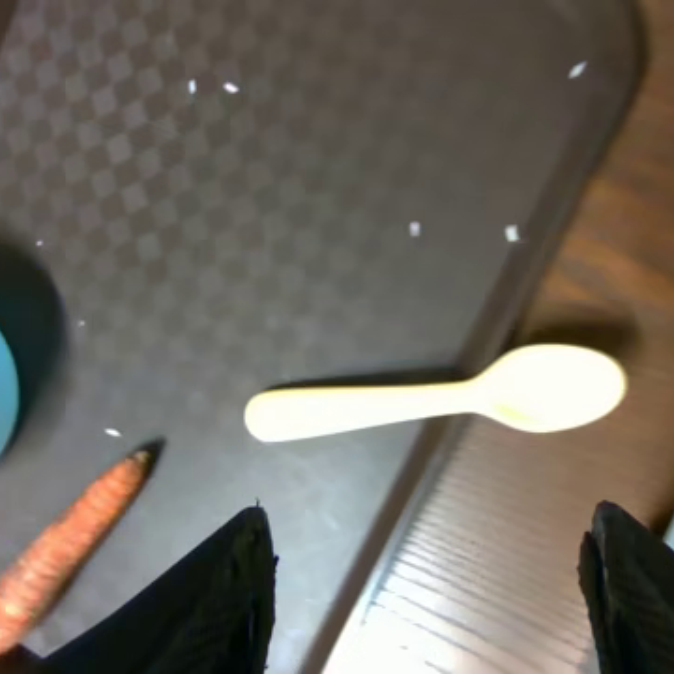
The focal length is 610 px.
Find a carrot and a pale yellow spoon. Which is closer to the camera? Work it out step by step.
Carrot: at (6, 615), depth ~ 27.7 cm
Pale yellow spoon: at (547, 390), depth ~ 24.8 cm
Compare the depths: 24.8 < 27.7
Closer to the camera: pale yellow spoon
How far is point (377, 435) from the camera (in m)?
0.270
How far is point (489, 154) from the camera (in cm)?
25.9
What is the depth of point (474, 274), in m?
0.261
